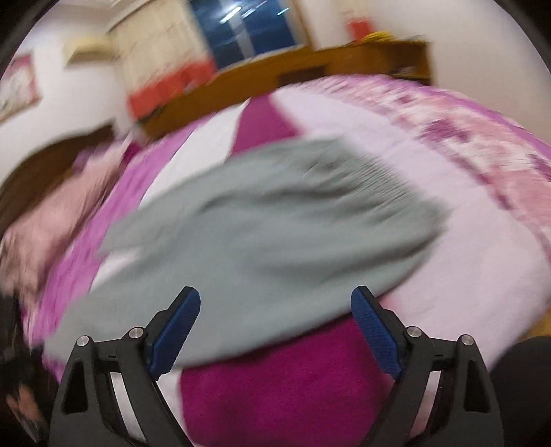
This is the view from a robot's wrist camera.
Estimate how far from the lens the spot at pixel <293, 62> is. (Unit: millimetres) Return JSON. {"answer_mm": 1763}
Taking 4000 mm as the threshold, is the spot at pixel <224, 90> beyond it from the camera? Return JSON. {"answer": false}
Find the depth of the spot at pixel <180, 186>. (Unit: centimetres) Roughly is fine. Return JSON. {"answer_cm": 44}
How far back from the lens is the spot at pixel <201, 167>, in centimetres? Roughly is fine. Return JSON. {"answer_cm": 50}
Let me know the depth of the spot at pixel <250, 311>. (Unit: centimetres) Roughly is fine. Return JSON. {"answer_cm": 16}
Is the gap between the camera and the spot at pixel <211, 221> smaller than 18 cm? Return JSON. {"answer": false}
